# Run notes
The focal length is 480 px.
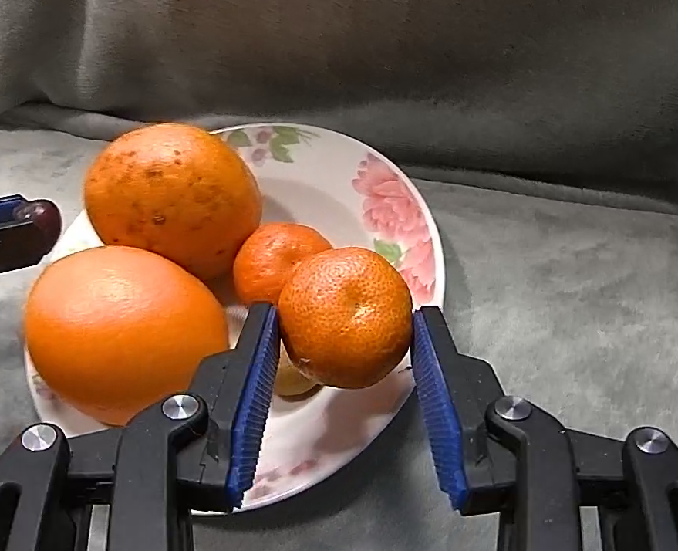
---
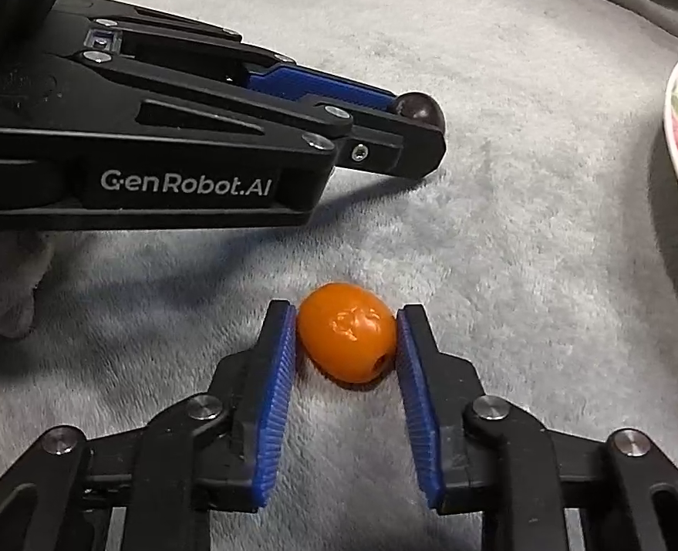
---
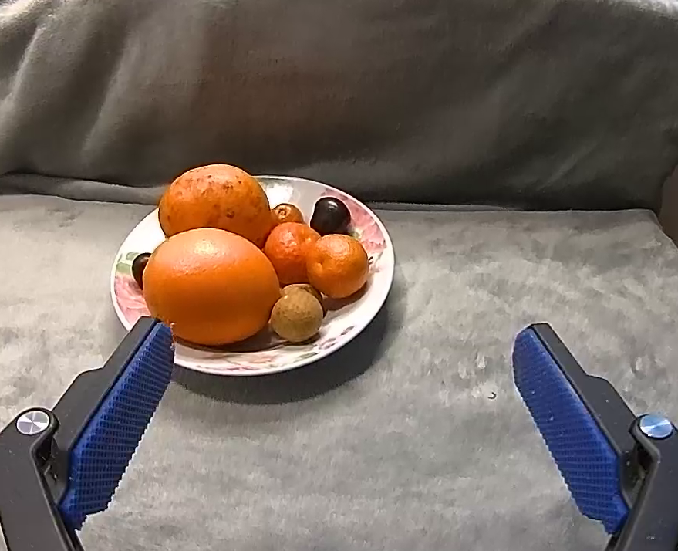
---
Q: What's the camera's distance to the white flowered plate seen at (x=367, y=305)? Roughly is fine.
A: Its depth is about 11 inches.
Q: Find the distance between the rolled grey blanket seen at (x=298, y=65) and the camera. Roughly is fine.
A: It's about 12 inches away.
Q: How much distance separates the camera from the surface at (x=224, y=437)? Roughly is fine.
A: It's 9 inches away.
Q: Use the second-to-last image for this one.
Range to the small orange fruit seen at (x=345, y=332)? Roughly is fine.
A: 5 inches or so.
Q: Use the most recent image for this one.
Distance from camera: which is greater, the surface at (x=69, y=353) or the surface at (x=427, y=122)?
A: Farther: the surface at (x=427, y=122)
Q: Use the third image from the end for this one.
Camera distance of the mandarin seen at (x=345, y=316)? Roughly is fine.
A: 4 inches.
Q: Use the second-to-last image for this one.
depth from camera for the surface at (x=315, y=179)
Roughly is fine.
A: It's about 4 inches away.
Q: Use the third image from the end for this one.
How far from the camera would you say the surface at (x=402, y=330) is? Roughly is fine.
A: Roughly 5 inches from the viewpoint.
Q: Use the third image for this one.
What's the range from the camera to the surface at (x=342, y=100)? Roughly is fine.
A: Its depth is about 13 inches.
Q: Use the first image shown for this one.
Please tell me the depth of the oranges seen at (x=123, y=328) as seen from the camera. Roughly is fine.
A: I'd estimate 5 inches.
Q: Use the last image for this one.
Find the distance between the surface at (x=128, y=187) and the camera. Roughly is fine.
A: The camera is 16 inches from the surface at (x=128, y=187).
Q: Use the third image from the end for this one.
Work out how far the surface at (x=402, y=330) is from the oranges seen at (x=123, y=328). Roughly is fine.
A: I get 3 inches.
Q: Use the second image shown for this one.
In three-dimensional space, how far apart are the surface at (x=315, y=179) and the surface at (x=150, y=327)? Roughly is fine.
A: Estimated: 3 inches.
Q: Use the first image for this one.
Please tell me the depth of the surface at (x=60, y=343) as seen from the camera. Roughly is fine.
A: Estimated at 5 inches.
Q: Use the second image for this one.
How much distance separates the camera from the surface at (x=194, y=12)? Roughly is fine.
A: Looks like 9 inches.
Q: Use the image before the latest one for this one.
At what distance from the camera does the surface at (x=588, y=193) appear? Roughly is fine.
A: Roughly 6 inches from the viewpoint.
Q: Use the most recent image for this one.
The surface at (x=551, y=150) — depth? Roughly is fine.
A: It's about 14 inches away.
